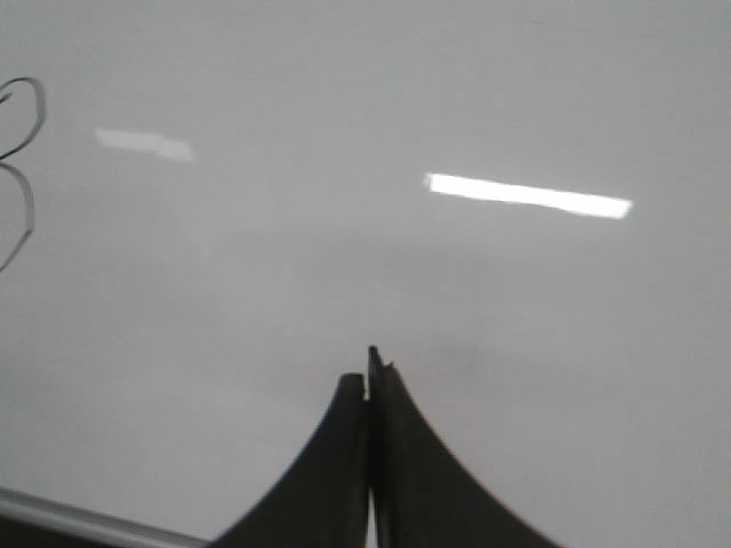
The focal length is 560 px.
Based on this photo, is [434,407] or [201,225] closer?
[434,407]

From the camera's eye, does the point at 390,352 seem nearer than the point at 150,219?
Yes

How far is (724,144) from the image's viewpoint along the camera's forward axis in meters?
0.303

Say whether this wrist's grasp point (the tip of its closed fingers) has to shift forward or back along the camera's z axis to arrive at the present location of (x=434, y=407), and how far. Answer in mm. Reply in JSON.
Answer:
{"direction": "forward", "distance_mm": 209}

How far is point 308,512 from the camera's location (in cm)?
6.8

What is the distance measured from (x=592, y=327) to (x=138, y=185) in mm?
295

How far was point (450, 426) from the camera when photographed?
1.059 feet

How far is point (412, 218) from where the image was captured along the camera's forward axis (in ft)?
1.088

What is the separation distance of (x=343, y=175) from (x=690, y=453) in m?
0.244

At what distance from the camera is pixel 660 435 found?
12.03 inches

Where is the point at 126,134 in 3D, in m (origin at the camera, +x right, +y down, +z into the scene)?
(-0.156, -0.084, 0.374)

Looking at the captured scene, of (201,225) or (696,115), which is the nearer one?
(696,115)

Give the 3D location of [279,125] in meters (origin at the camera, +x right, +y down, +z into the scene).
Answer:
(-0.051, -0.084, 0.349)

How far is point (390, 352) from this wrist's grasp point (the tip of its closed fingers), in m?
0.218

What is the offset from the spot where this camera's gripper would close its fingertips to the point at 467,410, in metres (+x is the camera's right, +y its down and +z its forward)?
(0.057, 0.053, 0.205)

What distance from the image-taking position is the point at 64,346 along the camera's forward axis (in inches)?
14.98

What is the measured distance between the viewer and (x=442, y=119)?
0.328m

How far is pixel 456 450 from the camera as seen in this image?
1.053ft

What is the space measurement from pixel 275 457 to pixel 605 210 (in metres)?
0.242

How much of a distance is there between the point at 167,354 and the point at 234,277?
6.7cm

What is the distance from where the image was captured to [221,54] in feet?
1.168

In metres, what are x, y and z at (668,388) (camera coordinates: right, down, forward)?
(0.164, 0.068, 0.304)

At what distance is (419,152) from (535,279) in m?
0.098

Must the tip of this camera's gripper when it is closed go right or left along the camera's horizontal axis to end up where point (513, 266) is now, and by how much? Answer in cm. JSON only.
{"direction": "right", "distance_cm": 8.3}

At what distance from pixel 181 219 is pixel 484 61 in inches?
8.39
